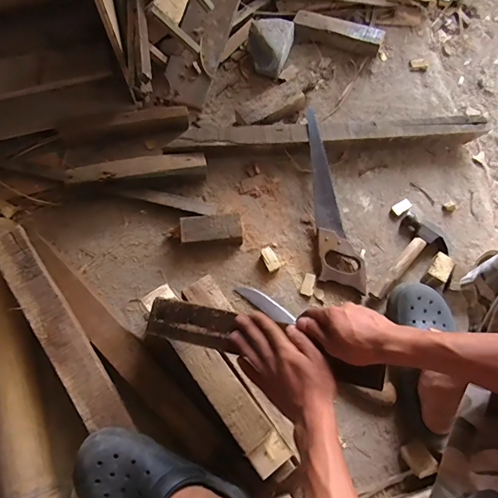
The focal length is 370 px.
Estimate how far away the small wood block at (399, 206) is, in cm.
84.8
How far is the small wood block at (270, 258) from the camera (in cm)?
79.6
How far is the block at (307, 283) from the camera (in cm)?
78.4
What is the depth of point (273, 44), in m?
0.91
